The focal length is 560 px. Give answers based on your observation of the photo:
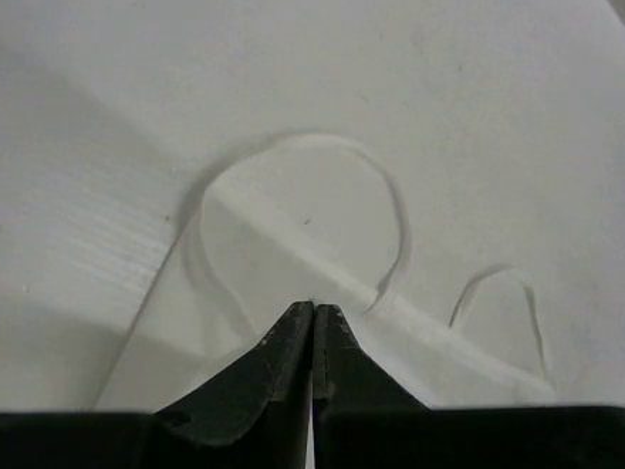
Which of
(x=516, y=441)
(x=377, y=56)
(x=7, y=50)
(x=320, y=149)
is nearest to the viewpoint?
(x=516, y=441)

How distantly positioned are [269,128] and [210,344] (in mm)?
114

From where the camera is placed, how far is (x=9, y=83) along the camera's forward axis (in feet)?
0.734

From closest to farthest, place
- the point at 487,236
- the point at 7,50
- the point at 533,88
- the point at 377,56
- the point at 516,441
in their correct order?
the point at 516,441 → the point at 7,50 → the point at 377,56 → the point at 487,236 → the point at 533,88

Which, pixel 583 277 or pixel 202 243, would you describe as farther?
pixel 583 277

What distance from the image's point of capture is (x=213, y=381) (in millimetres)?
92

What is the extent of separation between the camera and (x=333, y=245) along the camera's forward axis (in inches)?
12.25

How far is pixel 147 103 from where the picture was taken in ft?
0.839

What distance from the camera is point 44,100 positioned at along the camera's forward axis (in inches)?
9.09

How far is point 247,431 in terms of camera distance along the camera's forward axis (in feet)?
0.216

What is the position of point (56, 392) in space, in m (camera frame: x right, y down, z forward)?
(-0.104, 0.064, 0.224)

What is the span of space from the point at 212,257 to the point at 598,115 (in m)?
0.408

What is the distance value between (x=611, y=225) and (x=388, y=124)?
28.6cm

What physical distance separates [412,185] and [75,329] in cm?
21.4

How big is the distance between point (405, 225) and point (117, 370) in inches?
7.44

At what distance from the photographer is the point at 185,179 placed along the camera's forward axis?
0.264 meters

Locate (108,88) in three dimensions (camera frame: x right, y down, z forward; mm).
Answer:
(-89, -63, 246)

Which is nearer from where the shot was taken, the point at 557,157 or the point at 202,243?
the point at 202,243

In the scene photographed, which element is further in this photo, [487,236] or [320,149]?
[487,236]

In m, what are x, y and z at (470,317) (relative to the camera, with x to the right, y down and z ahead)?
(0.109, 0.057, 0.376)

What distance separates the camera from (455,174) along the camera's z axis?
377mm

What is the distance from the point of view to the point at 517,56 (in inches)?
16.96

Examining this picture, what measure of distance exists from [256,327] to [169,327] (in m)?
0.045
